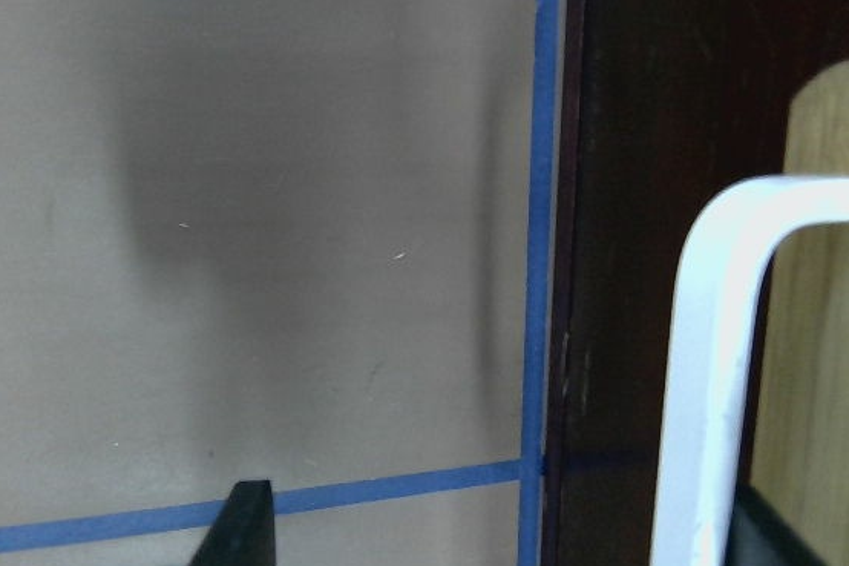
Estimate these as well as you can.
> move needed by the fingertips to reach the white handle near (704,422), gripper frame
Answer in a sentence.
Go 0.041 m right, 0.015 m up and 0.022 m back.
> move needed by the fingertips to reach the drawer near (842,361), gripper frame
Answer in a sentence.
Go 0.079 m right, 0.019 m up and 0.001 m forward.
